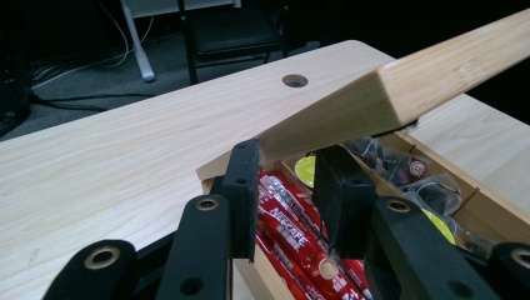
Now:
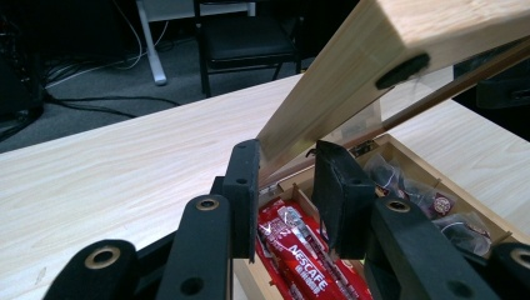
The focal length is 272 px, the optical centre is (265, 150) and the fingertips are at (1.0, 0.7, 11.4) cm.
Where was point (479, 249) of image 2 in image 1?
[450, 205]
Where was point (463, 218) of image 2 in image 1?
[436, 179]
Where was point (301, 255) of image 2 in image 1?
[282, 217]
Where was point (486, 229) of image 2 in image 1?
[457, 187]
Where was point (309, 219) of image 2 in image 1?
[291, 186]
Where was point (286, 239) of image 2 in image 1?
[268, 203]
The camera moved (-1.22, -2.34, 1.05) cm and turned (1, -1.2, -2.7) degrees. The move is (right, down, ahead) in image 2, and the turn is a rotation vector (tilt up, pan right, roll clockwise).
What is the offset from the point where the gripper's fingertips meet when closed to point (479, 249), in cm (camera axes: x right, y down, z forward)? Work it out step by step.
In image 1: (450, 205)
Lens distortion: small
With the camera's turn undone = (450, 205) rotated by (-1, 1.2, 2.7) degrees = (456, 220)
Parallax in y = 220 − 249 = -29 px
Pixels from centre = 220 − 150 = 70 px
Depth = (focal length × move down − pixels from centre × move ahead) ÷ parallax = (272 × (-2.34) − 70 × 1.05) ÷ (-29) = (-636.48 − 73.5) ÷ (-29) = -709.98 ÷ (-29) = 24.5 cm
Right of the camera ≈ 19.5 cm
Down from the camera ≈ 9.0 cm
Offset = (right, down, depth) − fingertips = (19.5, 9.0, 24.5) − (1.0, 0.7, 11.4) = (18.5, 8.3, 13.1) cm
Between the fingers? no
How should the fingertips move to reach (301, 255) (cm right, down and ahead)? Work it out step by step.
In image 1: (282, 217)
Lens distortion: small
With the camera's turn undone = (282, 217) rotated by (-1, 1.2, 2.7) degrees = (285, 223)
Parallax in y = 223 − 255 = -32 px
Pixels from centre = 223 − 150 = 73 px
Depth = (focal length × move down − pixels from centre × move ahead) ÷ parallax = (272 × (-2.34) − 73 × 1.05) ÷ (-32) = (-636.48 − 76.65) ÷ (-32) = -713.13 ÷ (-32) = 22.3 cm
Right of the camera = (x − centre x) × depth ÷ focal length = (301 − 265) × 22.3 ÷ 272 = 3.0 cm
Down from the camera = (y − centre y) × depth ÷ focal length = (255 − 150) × 22.3 ÷ 272 = 8.6 cm
Offset = (right, down, depth) − fingertips = (3.0, 8.6, 22.3) − (1.0, 0.7, 11.4) = (2.0, 7.9, 10.9) cm
Between the fingers? no
